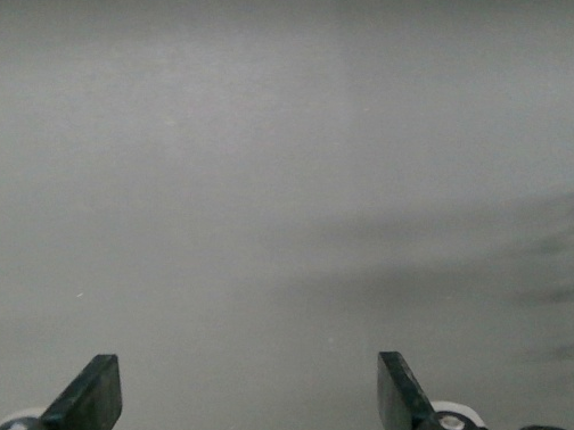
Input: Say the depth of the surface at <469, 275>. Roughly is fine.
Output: 55 cm
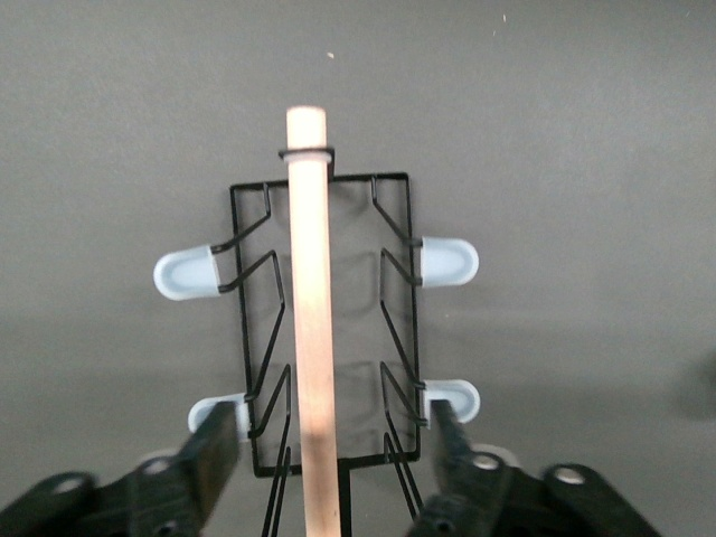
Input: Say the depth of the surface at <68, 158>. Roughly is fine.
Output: 31 cm
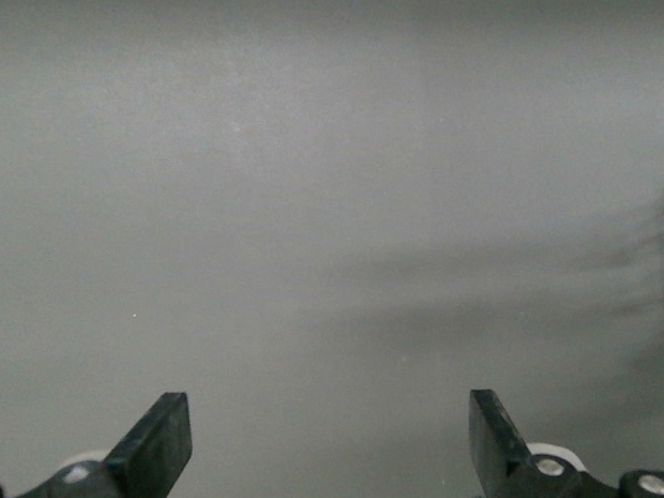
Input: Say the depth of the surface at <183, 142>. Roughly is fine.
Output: 55 cm
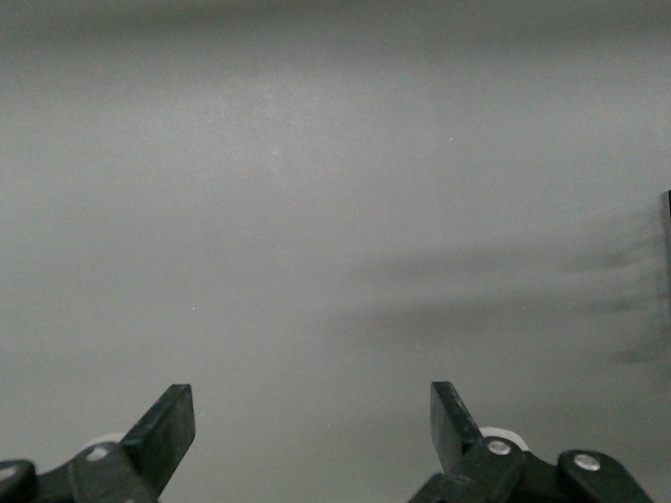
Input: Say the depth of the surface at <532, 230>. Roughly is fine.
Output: 55 cm
